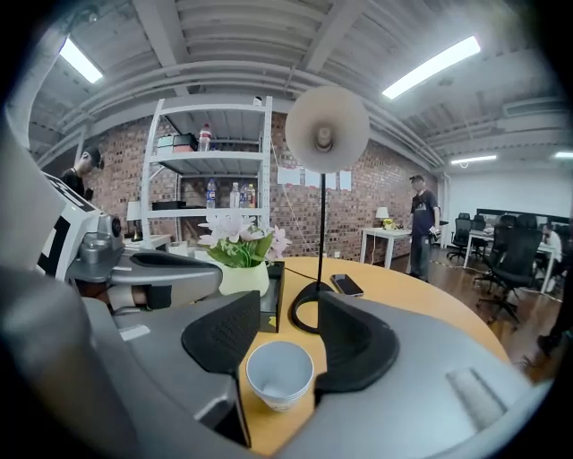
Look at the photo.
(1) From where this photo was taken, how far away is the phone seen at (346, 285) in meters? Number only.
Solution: 0.43
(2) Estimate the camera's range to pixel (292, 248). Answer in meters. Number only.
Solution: 1.72
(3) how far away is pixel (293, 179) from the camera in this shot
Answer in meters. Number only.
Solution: 1.62
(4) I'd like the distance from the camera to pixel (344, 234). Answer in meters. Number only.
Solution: 1.93
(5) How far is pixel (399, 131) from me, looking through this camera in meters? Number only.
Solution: 1.68
